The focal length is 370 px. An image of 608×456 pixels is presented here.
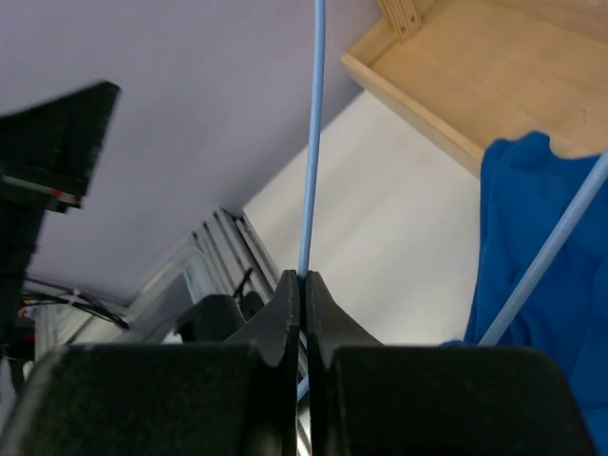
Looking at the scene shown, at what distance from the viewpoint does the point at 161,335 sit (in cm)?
67.4

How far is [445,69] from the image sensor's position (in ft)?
1.859

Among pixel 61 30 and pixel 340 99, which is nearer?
pixel 61 30

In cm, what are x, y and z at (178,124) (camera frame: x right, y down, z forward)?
(-20.6, -17.0, 58.7)

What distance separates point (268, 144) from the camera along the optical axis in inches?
27.10

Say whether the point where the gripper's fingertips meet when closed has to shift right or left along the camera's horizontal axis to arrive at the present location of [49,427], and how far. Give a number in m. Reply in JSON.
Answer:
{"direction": "left", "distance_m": 0.019}

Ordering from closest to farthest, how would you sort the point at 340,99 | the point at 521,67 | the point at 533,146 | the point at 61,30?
the point at 533,146, the point at 61,30, the point at 521,67, the point at 340,99

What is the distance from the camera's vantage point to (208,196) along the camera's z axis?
27.65 inches

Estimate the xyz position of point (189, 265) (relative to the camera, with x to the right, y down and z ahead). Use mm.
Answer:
(-224, 63, 705)

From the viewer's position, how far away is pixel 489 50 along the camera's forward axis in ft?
1.761

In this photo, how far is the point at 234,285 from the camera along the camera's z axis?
62.6 centimetres

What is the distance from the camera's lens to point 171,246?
2.432ft

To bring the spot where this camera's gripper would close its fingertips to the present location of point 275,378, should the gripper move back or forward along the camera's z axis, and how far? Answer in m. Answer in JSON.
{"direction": "back", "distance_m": 0.104}

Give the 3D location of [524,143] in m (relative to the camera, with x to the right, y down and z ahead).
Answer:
(0.236, -0.096, 0.400)

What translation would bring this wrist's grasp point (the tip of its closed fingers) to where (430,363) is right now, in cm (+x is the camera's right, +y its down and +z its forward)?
(1.3, -0.8, -11.6)

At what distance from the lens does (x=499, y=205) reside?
15.52 inches

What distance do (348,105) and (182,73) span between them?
1.020 feet

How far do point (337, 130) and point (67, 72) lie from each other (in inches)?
15.72

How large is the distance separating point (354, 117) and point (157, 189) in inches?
14.26

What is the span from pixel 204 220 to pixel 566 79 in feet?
2.030

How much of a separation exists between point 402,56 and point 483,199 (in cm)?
33.6

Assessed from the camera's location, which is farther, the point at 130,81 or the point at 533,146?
the point at 130,81

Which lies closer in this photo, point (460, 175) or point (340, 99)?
point (460, 175)

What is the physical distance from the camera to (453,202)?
47.8cm

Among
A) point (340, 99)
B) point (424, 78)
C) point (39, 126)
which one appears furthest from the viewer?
point (340, 99)

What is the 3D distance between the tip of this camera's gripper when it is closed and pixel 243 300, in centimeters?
45.8

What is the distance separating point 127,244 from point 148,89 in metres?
0.298
